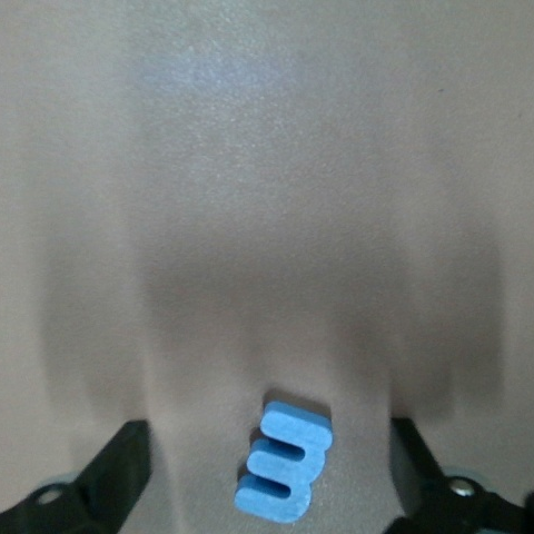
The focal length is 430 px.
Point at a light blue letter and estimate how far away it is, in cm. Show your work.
Pixel: (282, 465)
Edges: (249, 452), (319, 475)
Apparent size = sqrt((319 - 249)**2 + (475 - 452)**2) = 74 px
Physical size ~ 2.4 cm
Depth = focal length * physical size / apparent size = 430 * 2.4 / 74 = 13.9 cm
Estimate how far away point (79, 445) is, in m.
0.146
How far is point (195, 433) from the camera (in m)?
0.145
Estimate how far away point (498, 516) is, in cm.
10.0
